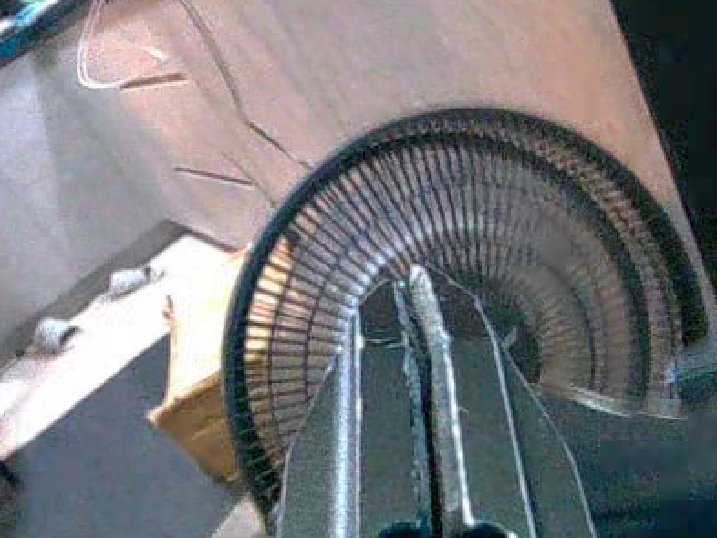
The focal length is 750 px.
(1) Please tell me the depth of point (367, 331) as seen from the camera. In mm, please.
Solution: Close to 91 mm.
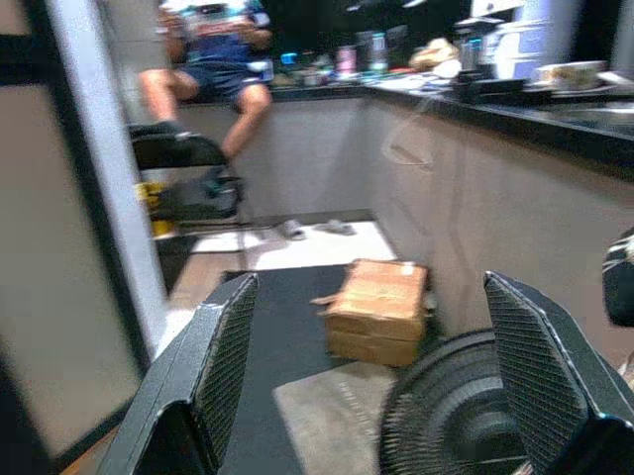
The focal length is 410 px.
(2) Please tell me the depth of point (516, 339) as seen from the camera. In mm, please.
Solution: Close to 92 mm.
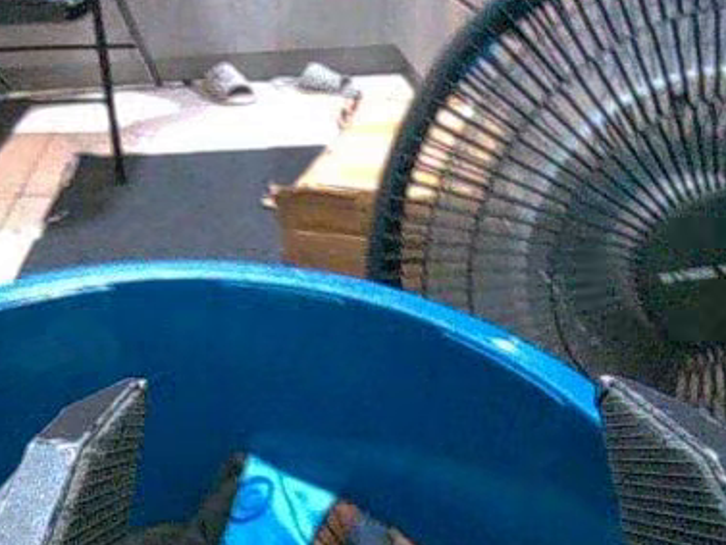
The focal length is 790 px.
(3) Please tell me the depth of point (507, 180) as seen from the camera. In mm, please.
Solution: Close to 388 mm.
